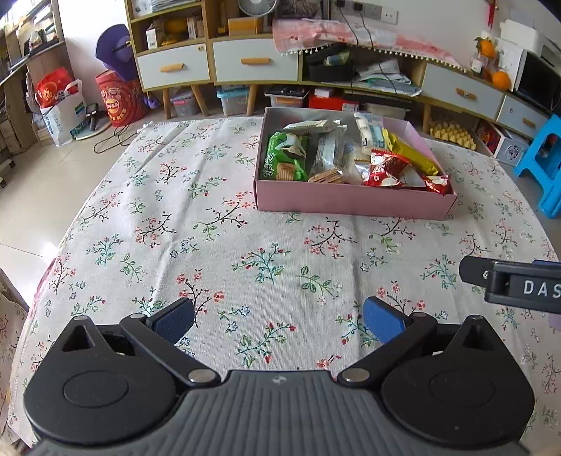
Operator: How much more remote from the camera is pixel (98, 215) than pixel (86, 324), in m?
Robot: Relative to the camera, pixel (98, 215) is deeper than pixel (86, 324) by 0.237 metres.
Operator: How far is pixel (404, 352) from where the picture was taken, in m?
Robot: By my estimate, pixel (404, 352) is 0.068 metres from the camera.
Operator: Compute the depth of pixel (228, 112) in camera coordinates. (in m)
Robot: Pixel (228, 112) has a depth from the camera of 1.162 metres.
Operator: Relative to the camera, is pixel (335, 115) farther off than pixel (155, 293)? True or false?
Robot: true
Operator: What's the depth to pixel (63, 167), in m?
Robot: Along the camera's viewing axis, pixel (63, 167) is 1.049 metres out.
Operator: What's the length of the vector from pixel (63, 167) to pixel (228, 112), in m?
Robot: The actual distance between pixel (63, 167) and pixel (228, 112) is close to 0.987 metres.
